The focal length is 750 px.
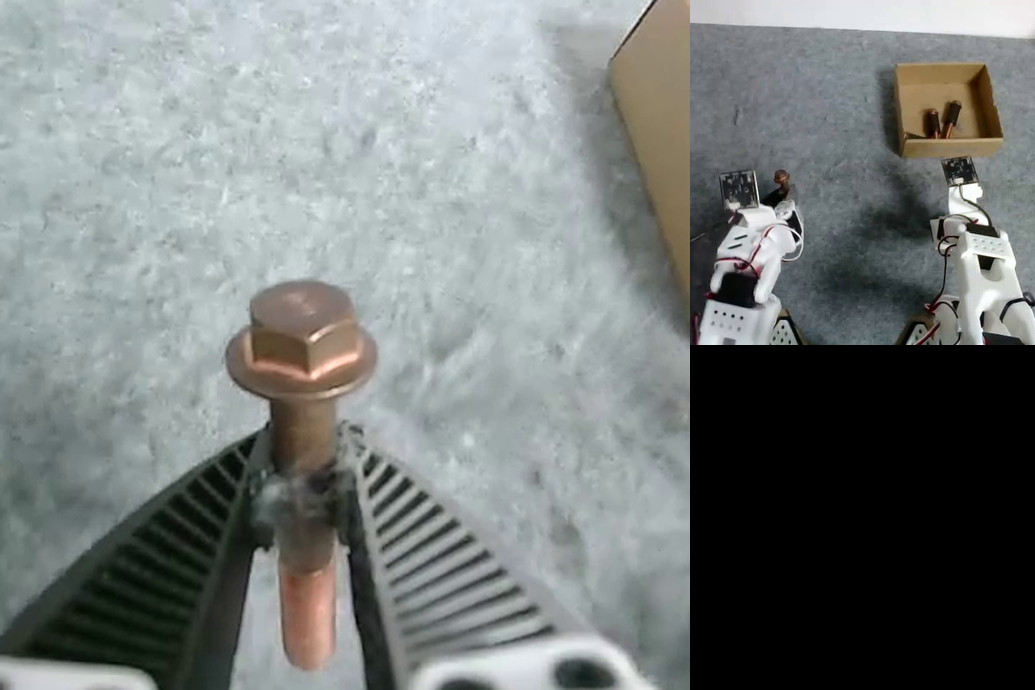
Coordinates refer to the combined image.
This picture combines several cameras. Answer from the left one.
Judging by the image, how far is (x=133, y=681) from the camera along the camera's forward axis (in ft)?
0.24

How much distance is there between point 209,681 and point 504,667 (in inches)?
1.38

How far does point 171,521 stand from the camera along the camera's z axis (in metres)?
0.11

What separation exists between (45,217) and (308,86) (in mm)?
115

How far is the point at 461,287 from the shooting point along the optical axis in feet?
0.81

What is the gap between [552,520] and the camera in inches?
8.23

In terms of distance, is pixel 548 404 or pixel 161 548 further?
pixel 548 404

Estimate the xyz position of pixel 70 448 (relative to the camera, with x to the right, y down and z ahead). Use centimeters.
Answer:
(-6.7, 2.5, 18.2)

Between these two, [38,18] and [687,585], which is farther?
[38,18]

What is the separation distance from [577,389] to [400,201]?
87 mm

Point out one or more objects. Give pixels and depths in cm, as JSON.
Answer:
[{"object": "copper bolt", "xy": [300, 362], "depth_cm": 10.4}]

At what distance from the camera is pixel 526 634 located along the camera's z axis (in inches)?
3.25

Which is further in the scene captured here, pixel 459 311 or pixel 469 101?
pixel 469 101

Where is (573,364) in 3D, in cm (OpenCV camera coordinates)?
(7.3, 0.6, 24.2)

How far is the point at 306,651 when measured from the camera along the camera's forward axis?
0.14 metres

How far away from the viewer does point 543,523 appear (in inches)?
8.18

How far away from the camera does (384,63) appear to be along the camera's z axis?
0.30 m

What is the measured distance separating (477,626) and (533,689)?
0.01 meters
